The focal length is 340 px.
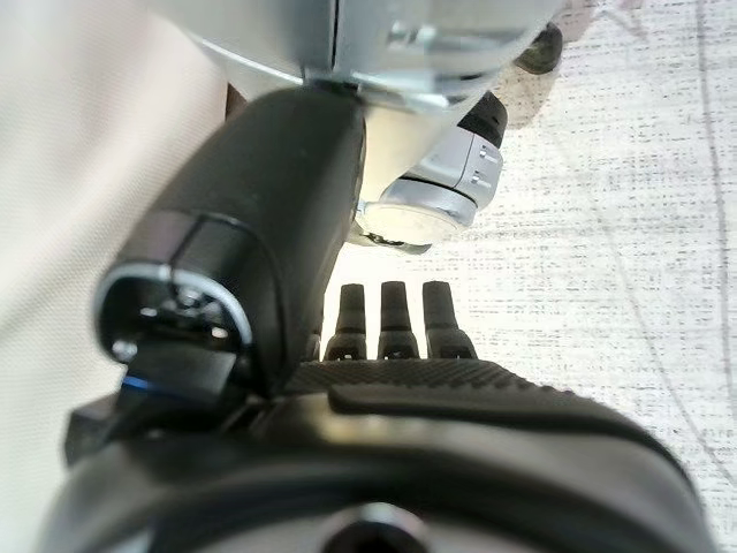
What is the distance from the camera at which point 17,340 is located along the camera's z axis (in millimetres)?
291

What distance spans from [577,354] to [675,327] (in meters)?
0.147

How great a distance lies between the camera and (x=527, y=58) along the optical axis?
56.5cm

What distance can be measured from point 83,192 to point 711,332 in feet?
2.785

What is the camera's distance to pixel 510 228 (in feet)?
1.939

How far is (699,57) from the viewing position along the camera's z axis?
52.9 centimetres

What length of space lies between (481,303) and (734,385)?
15.27 inches

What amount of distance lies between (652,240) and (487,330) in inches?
11.24

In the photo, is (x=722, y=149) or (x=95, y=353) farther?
(x=722, y=149)

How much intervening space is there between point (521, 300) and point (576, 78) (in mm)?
373

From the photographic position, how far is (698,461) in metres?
0.529

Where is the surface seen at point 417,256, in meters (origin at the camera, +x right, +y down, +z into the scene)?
(0.138, -0.033, 0.624)

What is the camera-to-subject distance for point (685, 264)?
0.535 m

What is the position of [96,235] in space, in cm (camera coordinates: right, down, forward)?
(-22.8, -3.6, 32.5)

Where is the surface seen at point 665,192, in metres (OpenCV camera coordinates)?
(0.508, -0.128, 0.541)

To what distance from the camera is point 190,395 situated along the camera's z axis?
0.172ft

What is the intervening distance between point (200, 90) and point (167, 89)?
0.040 m

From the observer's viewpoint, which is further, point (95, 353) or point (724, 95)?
point (724, 95)

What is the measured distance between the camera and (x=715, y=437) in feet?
1.718

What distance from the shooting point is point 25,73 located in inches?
11.71

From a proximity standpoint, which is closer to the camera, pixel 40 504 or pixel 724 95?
pixel 40 504
